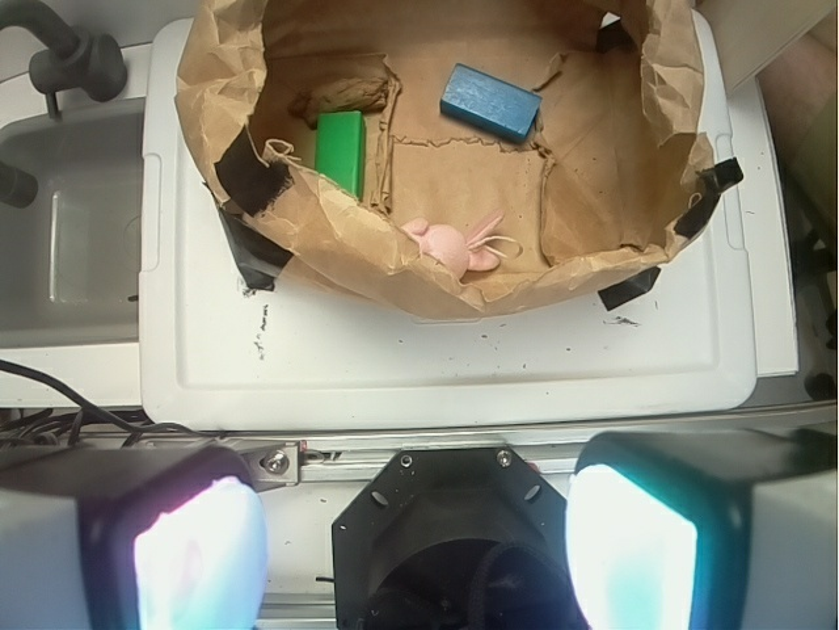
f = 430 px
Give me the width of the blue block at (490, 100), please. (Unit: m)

0.035 m.

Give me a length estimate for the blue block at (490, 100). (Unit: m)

0.063 m.

